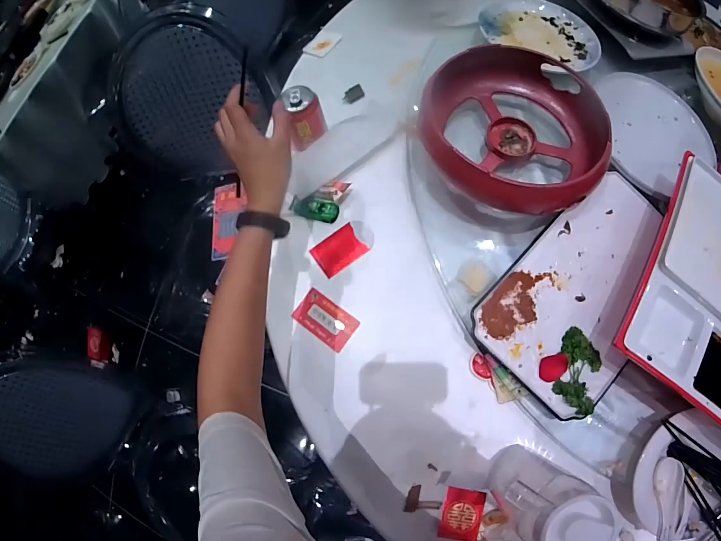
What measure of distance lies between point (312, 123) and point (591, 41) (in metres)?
0.581

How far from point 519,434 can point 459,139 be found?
1.534 ft

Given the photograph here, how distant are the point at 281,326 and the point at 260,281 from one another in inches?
6.93

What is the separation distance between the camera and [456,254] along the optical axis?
55.6 centimetres

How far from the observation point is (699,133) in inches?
20.30

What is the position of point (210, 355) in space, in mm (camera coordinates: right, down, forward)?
(-149, 80, 363)

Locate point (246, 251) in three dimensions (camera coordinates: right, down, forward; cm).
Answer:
(-11.8, -2.1, 39.3)

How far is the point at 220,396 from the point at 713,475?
0.692 m

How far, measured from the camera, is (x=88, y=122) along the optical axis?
131.5cm

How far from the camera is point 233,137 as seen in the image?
0.395 metres

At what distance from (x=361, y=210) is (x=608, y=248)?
0.375 m

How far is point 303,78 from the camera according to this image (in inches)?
27.79

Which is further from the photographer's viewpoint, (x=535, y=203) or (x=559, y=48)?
(x=559, y=48)

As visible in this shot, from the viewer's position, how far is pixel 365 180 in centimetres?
60.6

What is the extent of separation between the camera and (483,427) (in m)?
0.489

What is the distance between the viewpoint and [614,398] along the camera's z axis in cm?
47.3

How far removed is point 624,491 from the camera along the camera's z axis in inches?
16.77

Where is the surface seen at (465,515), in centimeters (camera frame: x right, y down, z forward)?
(13.4, 33.2, 44.6)

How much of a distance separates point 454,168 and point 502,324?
0.691 feet
